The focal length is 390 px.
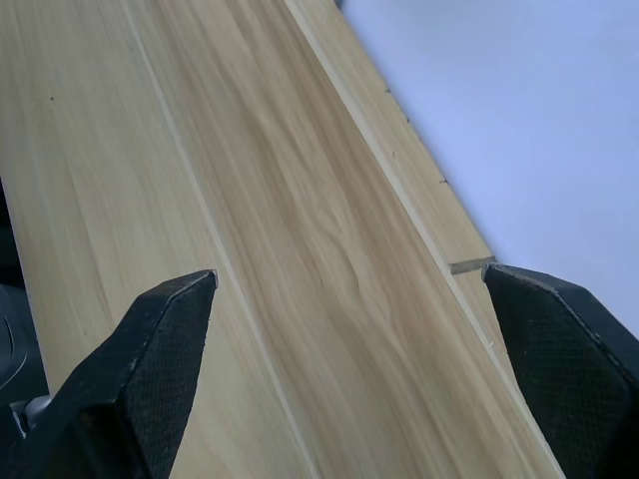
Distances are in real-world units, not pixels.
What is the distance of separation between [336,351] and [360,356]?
1.6 cm

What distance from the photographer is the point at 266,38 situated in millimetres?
344

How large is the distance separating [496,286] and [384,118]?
0.918 ft

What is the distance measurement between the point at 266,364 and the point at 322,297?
5.5 centimetres

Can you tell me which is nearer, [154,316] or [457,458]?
[154,316]

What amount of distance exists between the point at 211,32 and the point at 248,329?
253 millimetres

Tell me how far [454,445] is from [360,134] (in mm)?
238

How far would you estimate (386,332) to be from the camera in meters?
0.253

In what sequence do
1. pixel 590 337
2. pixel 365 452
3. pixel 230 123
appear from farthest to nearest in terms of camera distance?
pixel 230 123 > pixel 365 452 > pixel 590 337

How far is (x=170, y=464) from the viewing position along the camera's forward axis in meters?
0.071

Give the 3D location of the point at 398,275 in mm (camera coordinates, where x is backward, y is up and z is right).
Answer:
(-277, -26, 56)

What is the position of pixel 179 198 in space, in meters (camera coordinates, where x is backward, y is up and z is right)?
(-0.253, 0.027, -0.091)

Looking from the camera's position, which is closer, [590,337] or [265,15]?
[590,337]

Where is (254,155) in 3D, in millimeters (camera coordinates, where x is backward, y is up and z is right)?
(-286, 62, -48)

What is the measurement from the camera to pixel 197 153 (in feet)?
0.892

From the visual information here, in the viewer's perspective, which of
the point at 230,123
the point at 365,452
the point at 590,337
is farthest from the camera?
the point at 230,123

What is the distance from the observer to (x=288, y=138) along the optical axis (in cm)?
30.3

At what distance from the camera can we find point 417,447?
227 mm

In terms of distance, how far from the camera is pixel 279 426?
0.213 meters

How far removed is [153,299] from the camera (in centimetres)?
7.5

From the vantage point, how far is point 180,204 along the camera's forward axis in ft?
0.825

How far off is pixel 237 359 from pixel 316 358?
46 millimetres

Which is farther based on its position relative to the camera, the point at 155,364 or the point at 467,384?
the point at 467,384
